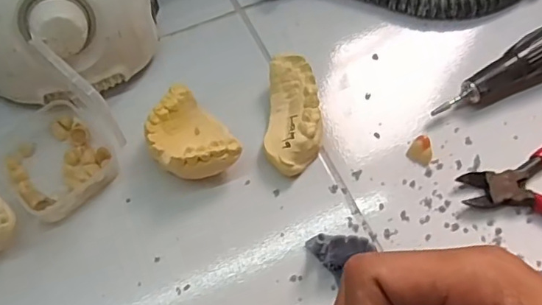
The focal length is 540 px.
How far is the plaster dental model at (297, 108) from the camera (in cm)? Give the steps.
Edges: (300, 55), (290, 178)
Actual size: about 7.2 cm
Apparent size = sqrt((300 - 290)^2 + (178 - 55)^2) = 123 px
Depth = focal length * actual size / apparent size = 540 * 7.2 / 123 = 31.6 cm
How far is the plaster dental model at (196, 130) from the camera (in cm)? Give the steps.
Edges: (155, 105), (222, 173)
Actual size: about 5.4 cm
Apparent size = sqrt((222 - 155)^2 + (173 - 105)^2) = 95 px
Depth = focal length * actual size / apparent size = 540 * 5.4 / 95 = 30.7 cm
